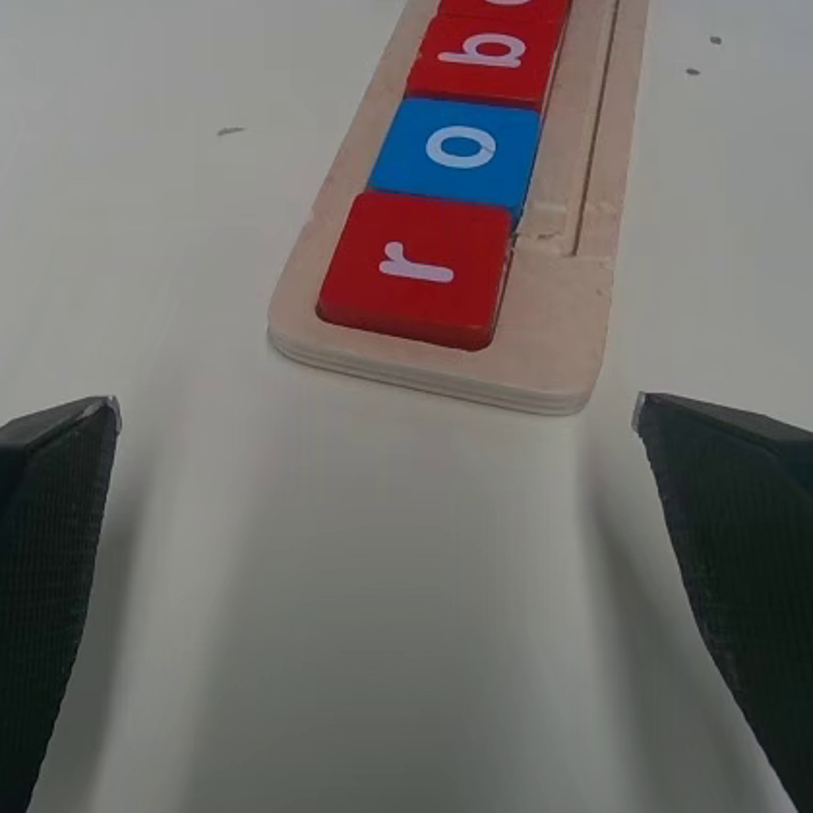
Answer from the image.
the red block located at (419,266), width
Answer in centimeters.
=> 3.1 centimeters
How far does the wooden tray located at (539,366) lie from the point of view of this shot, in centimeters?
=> 12.8 centimeters
